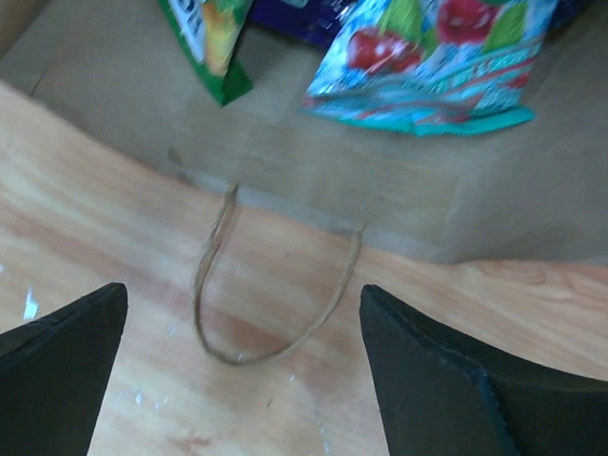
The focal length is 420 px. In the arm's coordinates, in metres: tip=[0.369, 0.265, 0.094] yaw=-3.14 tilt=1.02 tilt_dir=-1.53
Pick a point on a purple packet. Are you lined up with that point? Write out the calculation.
Purple packet: at (309, 13)
Where the gripper would land if lowered vertically: (254, 298)
Offset right in the image ≈ 0.030 m
Offset up in the image ≈ 0.153 m
Image right, in the arm's axes = (cos(yaw), sin(yaw)) = (cos(-3.14), sin(-3.14)) = (-1.000, -0.002)
Image up, in the arm's axes = (-sin(yaw), cos(yaw)) = (0.002, -1.000)
Move = offset right · image right + offset up · image up = 0.030 · (-1.000, -0.002) + 0.153 · (0.002, -1.000) = (-0.030, -0.153) m
Goal = tip + move = (0.369, 0.265) + (-0.030, -0.153) = (0.339, 0.112) m
Distance to move = √((-0.030)² + (-0.153)²) = 0.156 m
Lined up (within 0.02 m)? 0.156 ≥ 0.02, so no
